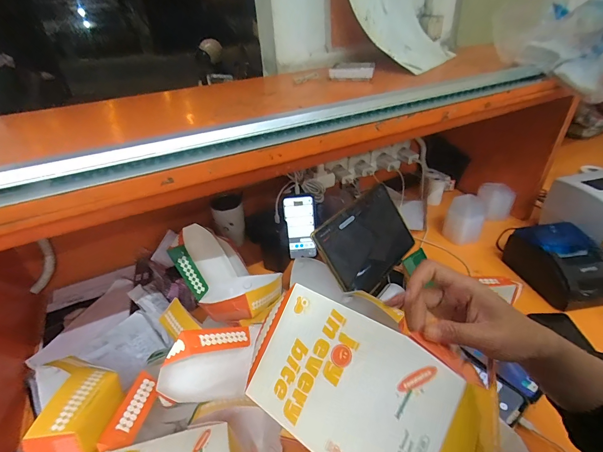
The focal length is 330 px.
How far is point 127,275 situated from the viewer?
81.6 cm

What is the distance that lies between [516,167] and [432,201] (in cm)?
32.7

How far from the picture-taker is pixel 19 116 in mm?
586

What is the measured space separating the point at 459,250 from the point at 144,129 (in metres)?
0.788

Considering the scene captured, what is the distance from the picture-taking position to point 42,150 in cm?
62.1

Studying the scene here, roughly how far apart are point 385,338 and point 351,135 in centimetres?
29.0

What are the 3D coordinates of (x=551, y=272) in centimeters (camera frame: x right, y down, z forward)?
(50.4, 9.3, 66.3)

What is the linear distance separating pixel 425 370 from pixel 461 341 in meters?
0.044

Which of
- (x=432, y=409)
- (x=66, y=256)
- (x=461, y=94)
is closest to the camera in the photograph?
(x=432, y=409)

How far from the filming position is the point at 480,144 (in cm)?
99.7

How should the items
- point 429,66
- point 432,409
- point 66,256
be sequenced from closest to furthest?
point 432,409 → point 66,256 → point 429,66

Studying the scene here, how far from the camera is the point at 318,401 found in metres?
0.257

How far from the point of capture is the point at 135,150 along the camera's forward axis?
35.4 cm

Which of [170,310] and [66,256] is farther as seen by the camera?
[66,256]

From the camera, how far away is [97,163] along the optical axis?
341 millimetres

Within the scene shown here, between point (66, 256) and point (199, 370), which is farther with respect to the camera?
point (66, 256)

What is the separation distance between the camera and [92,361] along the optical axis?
603 mm

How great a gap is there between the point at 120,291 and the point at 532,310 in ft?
2.936

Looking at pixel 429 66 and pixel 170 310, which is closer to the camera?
pixel 170 310

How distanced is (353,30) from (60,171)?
2.408 ft

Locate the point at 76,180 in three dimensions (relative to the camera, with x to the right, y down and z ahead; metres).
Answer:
(-0.229, -0.047, 0.336)

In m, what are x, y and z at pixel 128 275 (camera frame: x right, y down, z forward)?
(-0.429, 0.122, 0.818)

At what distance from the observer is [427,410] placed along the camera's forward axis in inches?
8.90
